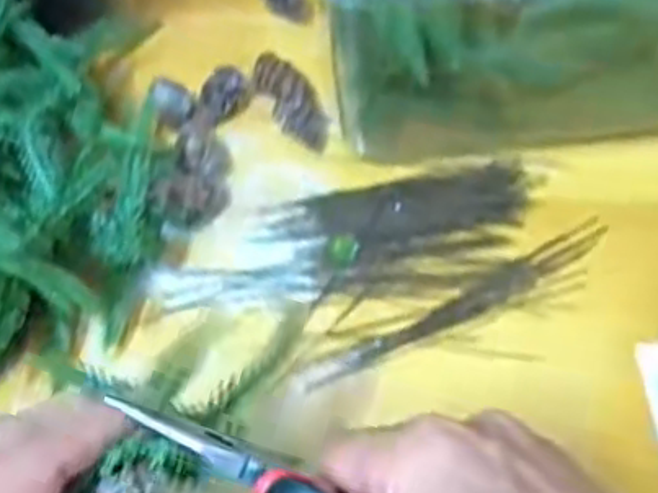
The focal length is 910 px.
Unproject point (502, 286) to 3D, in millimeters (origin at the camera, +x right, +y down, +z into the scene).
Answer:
(86, 20, 456)

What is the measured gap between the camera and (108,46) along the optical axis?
52.8 centimetres

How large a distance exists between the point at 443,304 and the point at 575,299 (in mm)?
64

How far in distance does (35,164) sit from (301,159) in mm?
154

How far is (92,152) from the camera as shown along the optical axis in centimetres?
42.8

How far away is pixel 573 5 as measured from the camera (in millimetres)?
426

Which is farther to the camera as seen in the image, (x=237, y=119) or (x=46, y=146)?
(x=237, y=119)

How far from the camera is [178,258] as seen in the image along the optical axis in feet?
1.526

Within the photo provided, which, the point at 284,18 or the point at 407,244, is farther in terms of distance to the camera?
the point at 284,18

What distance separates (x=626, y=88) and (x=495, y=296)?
0.125m

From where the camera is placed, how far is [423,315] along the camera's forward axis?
1.468 feet

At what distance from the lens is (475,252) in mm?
463

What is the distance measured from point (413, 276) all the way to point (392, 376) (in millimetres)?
55

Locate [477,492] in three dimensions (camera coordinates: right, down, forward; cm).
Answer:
(3.6, 6.0, 22.8)

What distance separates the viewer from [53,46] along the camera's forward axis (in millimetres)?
461

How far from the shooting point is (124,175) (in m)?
0.424

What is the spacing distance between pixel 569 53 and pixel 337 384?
19.8 cm

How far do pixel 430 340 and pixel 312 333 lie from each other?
0.056 meters

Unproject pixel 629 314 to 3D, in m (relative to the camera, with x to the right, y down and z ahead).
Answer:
(0.146, 0.033, 0.449)

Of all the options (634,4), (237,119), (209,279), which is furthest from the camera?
(237,119)

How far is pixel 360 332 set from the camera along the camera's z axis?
44.0cm

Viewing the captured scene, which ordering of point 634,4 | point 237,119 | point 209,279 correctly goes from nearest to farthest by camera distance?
point 634,4 → point 209,279 → point 237,119
